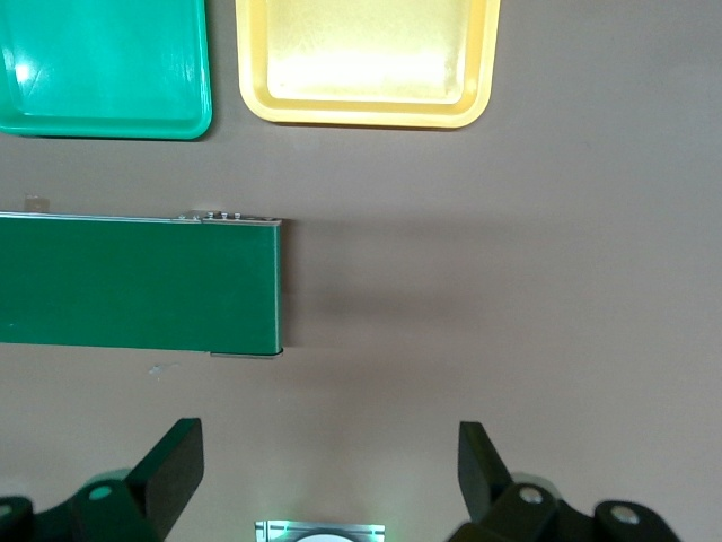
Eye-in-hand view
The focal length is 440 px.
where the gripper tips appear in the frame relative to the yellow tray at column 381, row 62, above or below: below
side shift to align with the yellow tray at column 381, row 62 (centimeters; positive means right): +3
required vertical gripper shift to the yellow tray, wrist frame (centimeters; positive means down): -25
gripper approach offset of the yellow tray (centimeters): 34
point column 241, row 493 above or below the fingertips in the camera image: below
